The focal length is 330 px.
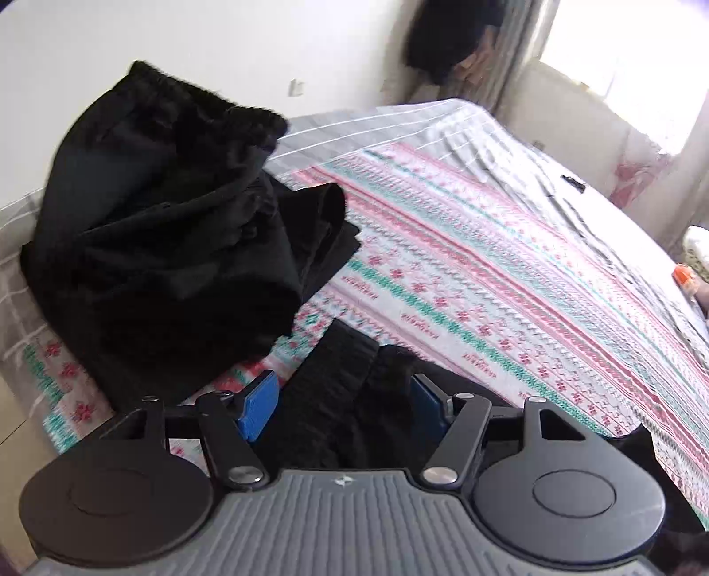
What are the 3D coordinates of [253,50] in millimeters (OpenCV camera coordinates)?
(-375, -1023, 1006)

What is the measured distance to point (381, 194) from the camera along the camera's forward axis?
466mm

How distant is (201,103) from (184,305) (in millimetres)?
248

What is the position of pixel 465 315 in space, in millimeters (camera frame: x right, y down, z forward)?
(126, 14, 329)

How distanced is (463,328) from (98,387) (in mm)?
321

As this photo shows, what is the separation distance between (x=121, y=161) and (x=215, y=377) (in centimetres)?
21.2

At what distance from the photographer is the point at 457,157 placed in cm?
71.3

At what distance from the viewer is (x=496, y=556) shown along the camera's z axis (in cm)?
3.7

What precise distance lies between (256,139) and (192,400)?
0.21 m

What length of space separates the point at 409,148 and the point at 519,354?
52.5 cm

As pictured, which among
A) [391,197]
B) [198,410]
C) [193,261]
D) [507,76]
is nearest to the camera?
[198,410]

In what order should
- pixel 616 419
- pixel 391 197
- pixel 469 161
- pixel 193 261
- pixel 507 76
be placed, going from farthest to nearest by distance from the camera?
pixel 507 76 > pixel 469 161 > pixel 391 197 > pixel 616 419 > pixel 193 261

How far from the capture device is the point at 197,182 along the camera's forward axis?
0.766ft

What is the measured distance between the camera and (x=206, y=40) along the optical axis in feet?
2.69

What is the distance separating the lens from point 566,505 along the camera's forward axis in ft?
0.14

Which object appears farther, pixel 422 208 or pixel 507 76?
pixel 507 76

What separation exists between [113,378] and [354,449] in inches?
6.27

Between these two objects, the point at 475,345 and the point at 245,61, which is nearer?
the point at 475,345

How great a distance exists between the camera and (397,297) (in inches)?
12.67

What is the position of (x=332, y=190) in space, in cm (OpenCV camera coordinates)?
(-1.3, -10.8, 30.6)

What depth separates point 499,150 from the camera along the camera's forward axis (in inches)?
36.38

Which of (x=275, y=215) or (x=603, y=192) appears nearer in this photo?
(x=275, y=215)

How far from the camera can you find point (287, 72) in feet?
4.03
